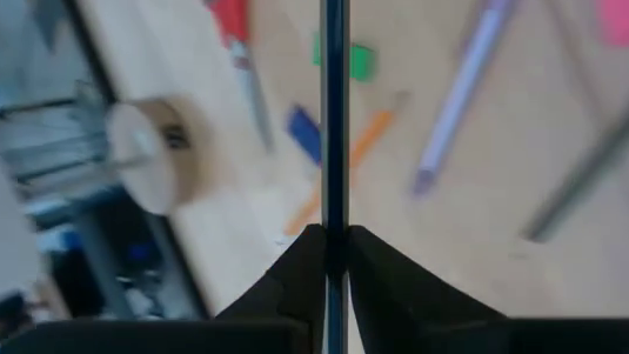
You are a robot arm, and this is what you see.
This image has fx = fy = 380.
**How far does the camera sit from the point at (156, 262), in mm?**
The depth is 2839 mm.

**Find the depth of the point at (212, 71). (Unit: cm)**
Looks like 35.1 cm.

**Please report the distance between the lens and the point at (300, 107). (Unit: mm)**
288 mm.

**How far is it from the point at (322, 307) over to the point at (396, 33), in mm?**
181 mm

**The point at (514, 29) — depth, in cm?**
Somewhere near 17.9 cm.

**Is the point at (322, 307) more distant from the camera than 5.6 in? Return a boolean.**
false

